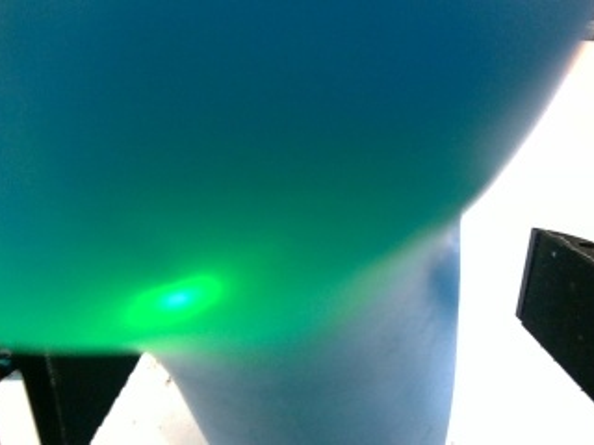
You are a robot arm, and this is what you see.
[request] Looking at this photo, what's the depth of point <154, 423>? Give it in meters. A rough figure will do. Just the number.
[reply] 0.15
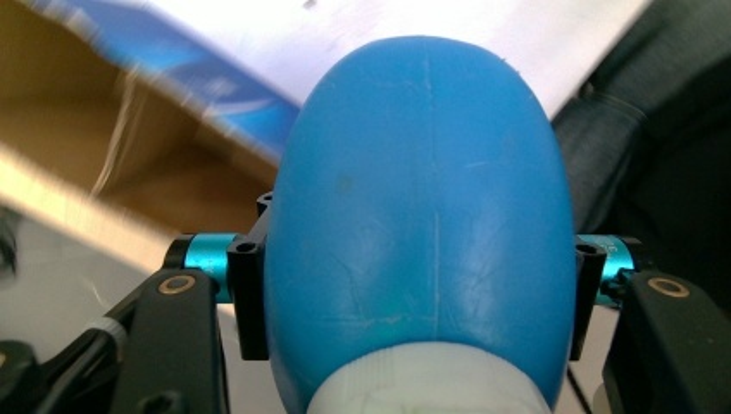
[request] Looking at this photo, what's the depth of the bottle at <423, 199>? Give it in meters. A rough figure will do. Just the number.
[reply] 0.07
